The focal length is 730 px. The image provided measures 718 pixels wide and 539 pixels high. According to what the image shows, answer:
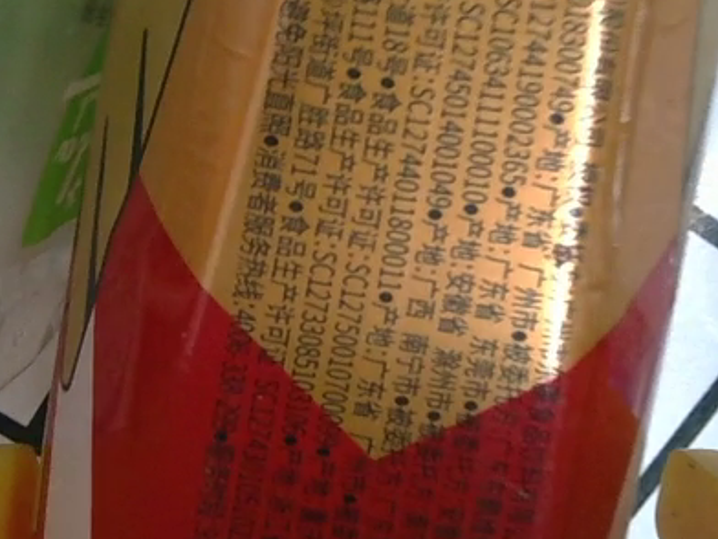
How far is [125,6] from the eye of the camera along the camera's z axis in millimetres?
66

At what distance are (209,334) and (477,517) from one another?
0.029m

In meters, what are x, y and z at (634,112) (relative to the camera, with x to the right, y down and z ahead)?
(0.023, -0.013, 0.060)

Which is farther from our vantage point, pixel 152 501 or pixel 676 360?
pixel 676 360

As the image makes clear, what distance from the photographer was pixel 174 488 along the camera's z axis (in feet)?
0.217

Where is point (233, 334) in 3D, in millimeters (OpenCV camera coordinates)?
(-11, 6, 63)

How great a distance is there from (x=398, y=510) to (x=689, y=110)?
0.144ft

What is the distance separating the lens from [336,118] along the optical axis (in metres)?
0.060

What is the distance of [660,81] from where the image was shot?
6.0 centimetres

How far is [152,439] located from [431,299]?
0.028 m

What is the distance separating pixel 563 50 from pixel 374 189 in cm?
1.9

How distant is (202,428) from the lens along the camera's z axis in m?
0.064

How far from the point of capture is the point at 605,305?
6.4 centimetres

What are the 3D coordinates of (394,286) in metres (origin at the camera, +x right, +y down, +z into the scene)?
(0.003, 0.001, 0.062)

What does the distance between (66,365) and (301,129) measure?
1.34 inches

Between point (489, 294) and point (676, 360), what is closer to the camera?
point (489, 294)

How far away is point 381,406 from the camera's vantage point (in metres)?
0.064

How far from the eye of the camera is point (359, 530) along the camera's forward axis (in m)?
0.066

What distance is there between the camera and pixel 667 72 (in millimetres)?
61

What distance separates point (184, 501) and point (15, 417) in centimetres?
8.2
